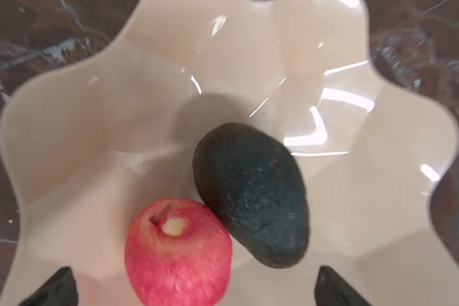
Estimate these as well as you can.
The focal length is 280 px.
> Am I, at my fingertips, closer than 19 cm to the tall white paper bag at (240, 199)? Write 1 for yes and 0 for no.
I don't see the tall white paper bag anywhere in the frame.
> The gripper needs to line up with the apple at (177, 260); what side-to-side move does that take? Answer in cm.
left: 0.7 cm
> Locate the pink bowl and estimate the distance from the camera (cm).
(186, 46), 16.5 cm
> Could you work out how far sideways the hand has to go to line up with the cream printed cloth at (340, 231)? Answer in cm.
This image doesn't seem to have a cream printed cloth in it.
